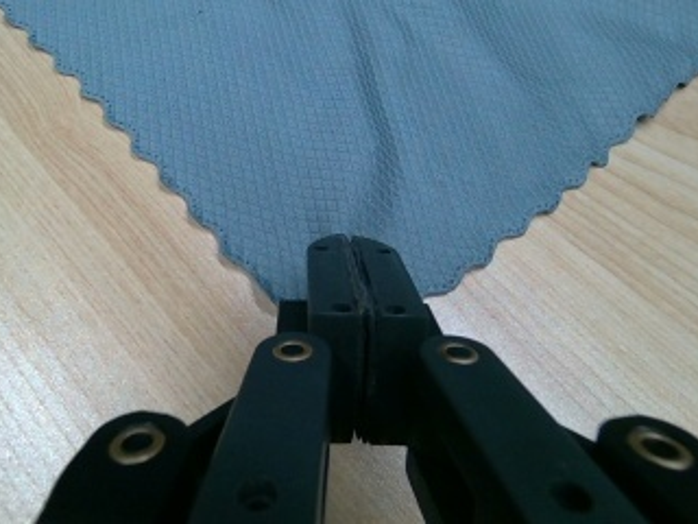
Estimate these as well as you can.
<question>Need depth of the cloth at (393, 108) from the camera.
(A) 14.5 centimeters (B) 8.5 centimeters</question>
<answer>(A) 14.5 centimeters</answer>
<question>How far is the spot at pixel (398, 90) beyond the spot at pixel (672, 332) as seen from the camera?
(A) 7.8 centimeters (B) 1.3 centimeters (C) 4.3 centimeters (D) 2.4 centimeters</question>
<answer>(D) 2.4 centimeters</answer>
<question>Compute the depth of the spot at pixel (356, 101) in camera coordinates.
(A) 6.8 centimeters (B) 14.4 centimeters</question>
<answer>(B) 14.4 centimeters</answer>
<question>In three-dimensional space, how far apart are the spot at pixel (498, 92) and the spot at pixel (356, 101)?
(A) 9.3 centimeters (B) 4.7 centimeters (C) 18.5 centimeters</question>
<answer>(B) 4.7 centimeters</answer>
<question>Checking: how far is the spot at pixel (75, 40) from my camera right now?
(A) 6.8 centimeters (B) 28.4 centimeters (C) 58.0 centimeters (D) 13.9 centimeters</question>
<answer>(D) 13.9 centimeters</answer>
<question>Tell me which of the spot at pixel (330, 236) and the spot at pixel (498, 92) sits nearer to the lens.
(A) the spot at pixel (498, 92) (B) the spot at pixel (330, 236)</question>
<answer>(B) the spot at pixel (330, 236)</answer>
